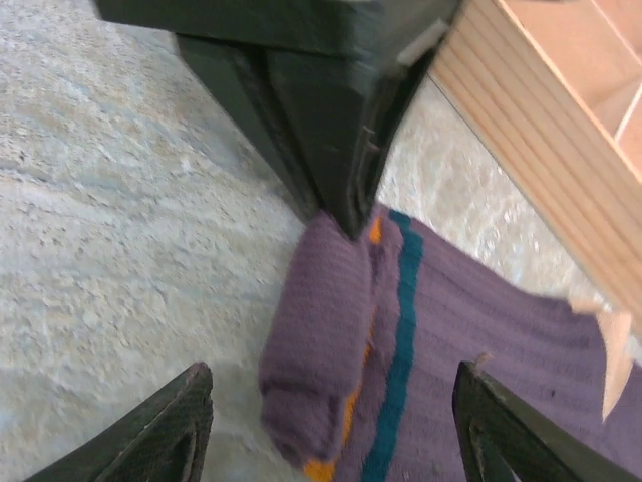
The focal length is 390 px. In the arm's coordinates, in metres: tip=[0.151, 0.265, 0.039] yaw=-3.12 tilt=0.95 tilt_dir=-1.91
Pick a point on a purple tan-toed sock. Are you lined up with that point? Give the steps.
Purple tan-toed sock: at (348, 419)
Where the gripper would land if it went straight down: (310, 388)
Gap right in the picture ≈ 0.018 m
Gap up in the picture ≈ -0.008 m
Picture right, in the arm's axes = (cos(yaw), sin(yaw)) = (cos(-3.12), sin(-3.12)) = (-1.000, -0.022)
Picture up, in the arm's axes = (-sin(yaw), cos(yaw)) = (0.022, -1.000)
Move = gap right × picture right + gap up × picture up = 0.018 × (-1.000, -0.022) + (-0.008) × (0.022, -1.000) = (-0.018, 0.008) m
Goal = tip + move = (0.151, 0.265) + (-0.018, 0.008) = (0.133, 0.273) m
Length of the move = √((-0.018)² + 0.008²) = 0.01970 m
Lined up (within 0.02 m)? 0.01970 < 0.02, so yes
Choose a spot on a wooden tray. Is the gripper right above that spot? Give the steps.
Wooden tray: at (543, 75)
Where the gripper would land if it went straight down: (310, 388)
Gap right in the picture ≈ 0.106 m
Gap up in the picture ≈ 0.138 m
Picture right, in the arm's axes = (cos(yaw), sin(yaw)) = (cos(-3.12), sin(-3.12)) = (-1.000, -0.022)
Picture up, in the arm's axes = (-sin(yaw), cos(yaw)) = (0.022, -1.000)
Move = gap right × picture right + gap up × picture up = 0.106 × (-1.000, -0.022) + 0.138 × (0.022, -1.000) = (-0.103, -0.140) m
Goal = tip + move = (0.151, 0.265) + (-0.103, -0.140) = (0.048, 0.125) m
Length of the move = √((-0.103)² + (-0.140)²) = 0.174 m
Lined up (within 0.02 m)? 0.174 ≥ 0.02, so no
